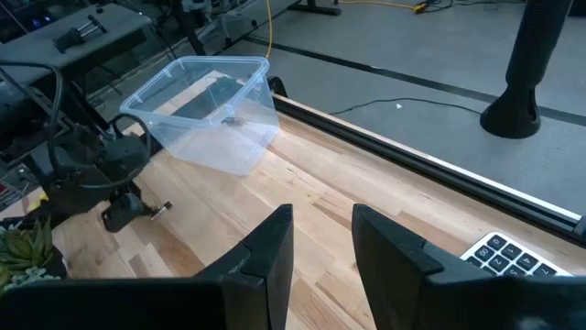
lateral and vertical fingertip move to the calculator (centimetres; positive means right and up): +21.9, -16.1
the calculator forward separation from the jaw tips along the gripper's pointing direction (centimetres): 18.8
